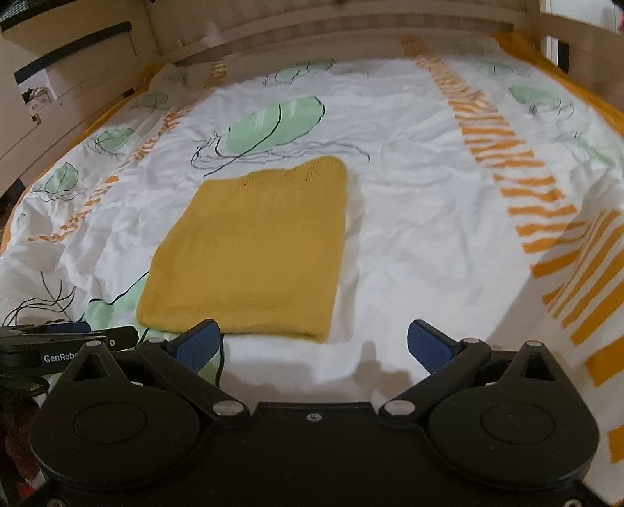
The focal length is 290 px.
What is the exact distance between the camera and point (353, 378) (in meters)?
0.182

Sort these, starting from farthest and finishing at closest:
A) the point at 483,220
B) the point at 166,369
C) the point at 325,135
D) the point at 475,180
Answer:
the point at 325,135 → the point at 475,180 → the point at 483,220 → the point at 166,369

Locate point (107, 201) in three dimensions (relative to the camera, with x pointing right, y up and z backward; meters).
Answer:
(-0.437, 0.116, -0.492)

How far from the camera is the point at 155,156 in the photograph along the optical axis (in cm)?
58.8

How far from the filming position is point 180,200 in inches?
16.27

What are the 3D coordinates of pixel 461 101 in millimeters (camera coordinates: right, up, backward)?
(285, 303, -461)

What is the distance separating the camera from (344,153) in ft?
1.288

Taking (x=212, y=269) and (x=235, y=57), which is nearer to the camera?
(x=212, y=269)

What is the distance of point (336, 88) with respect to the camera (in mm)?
617

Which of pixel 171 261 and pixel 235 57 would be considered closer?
pixel 171 261

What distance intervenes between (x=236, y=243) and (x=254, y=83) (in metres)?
0.842

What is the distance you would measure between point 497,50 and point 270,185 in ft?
3.426

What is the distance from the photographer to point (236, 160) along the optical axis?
471mm

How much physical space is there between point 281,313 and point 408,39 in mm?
1141

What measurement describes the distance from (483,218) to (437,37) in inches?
41.68

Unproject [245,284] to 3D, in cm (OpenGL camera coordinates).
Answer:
(-6.0, -2.4, -24.1)

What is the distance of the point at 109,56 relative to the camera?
828mm

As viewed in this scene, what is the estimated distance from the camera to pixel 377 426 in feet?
0.171

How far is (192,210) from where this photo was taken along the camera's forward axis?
1.117ft

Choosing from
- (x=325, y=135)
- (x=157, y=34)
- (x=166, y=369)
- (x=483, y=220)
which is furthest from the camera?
(x=157, y=34)

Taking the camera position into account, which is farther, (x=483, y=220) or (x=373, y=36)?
(x=373, y=36)

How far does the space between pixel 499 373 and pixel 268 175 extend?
321 mm

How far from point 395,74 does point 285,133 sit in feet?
1.220
